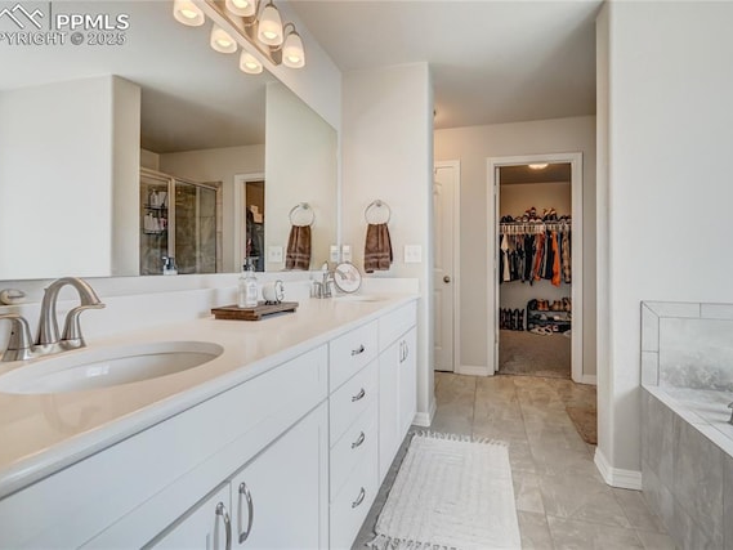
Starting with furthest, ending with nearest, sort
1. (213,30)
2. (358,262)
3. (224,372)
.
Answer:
(358,262) → (213,30) → (224,372)

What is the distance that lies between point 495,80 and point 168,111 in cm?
228

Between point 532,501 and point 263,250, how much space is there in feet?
5.57

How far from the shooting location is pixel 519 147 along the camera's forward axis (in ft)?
11.1

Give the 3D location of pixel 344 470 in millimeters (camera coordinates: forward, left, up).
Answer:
(1182, 69, -635)

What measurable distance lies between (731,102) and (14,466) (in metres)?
2.53

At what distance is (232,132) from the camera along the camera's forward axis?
1.58 m

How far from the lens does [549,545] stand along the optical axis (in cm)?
133

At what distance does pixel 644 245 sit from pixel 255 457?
6.14 feet

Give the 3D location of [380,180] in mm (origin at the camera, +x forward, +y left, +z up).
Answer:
(2506, -103, 648)

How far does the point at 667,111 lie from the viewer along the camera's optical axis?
1.64m

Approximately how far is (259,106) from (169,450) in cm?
162

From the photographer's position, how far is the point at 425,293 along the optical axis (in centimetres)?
243

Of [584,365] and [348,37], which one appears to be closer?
[348,37]

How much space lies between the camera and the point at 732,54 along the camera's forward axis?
1.59 metres

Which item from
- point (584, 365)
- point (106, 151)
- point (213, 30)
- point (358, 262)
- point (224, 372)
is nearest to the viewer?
point (224, 372)

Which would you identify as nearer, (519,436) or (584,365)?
(519,436)

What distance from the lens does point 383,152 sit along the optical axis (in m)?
2.50

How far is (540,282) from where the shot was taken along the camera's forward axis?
5.86m

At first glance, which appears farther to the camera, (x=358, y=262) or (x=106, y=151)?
(x=358, y=262)

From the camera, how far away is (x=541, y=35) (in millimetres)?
2098

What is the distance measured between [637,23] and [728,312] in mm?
1408

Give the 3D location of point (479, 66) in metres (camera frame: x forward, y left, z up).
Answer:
(2.46, -0.78, 1.43)
